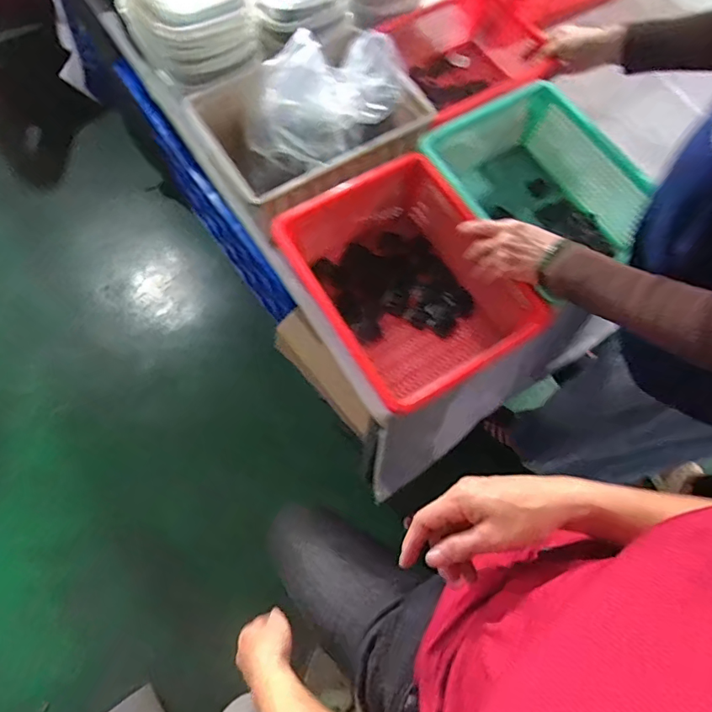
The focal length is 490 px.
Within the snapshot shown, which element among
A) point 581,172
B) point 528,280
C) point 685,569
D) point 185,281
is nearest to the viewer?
point 685,569

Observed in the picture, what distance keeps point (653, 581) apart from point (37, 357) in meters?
1.59

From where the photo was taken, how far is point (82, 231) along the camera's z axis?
1.60 meters

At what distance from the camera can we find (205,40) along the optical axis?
66.1 centimetres

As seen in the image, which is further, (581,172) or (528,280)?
(581,172)

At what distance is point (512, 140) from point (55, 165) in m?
1.56

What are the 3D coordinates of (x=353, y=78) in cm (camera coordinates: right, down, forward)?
(-0.3, -39.2, 69.6)

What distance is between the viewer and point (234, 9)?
0.66 meters

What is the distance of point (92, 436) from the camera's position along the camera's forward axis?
51.55 inches

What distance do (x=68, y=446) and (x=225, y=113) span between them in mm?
1018

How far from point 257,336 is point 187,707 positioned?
922 mm

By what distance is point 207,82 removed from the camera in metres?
0.69

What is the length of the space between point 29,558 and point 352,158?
1.26m

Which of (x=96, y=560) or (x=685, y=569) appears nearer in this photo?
(x=685, y=569)

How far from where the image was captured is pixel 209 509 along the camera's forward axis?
1.29 metres

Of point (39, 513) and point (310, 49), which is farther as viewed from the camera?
point (39, 513)

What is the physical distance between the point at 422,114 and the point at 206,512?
1.08 meters

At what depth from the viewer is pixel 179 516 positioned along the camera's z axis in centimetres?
128.9

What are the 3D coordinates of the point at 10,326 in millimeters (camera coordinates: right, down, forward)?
(-1035, -90, 1474)

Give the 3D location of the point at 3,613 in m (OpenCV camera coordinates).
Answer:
(-0.857, 0.625, 1.196)

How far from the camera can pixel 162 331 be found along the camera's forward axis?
1407 millimetres

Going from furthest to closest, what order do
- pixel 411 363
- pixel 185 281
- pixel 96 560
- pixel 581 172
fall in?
pixel 185 281 > pixel 96 560 > pixel 581 172 > pixel 411 363

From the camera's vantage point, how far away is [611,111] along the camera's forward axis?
890 millimetres
